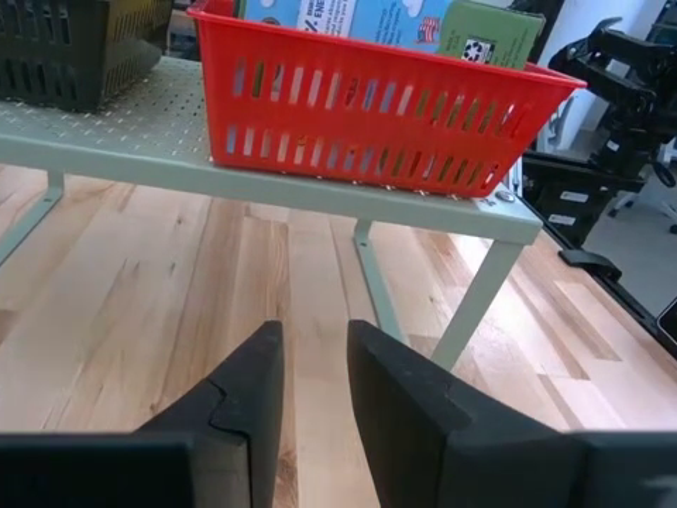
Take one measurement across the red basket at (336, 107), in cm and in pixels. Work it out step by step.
True span: about 13.4 cm
Edge pixels: (205, 77), (526, 147)
Apparent span = sqrt((526 - 205)^2 + (147 - 77)^2) = 329 px
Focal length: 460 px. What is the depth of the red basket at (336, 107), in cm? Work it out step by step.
Distance = focal length * true span / apparent span = 460 * 13.4 / 329 = 18.7 cm
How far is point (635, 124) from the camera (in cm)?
71.7
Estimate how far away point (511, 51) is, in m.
0.184
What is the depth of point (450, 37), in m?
0.179
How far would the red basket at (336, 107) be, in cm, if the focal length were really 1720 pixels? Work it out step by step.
Distance = focal length * true span / apparent span = 1720 * 13.4 / 329 = 70.1 cm
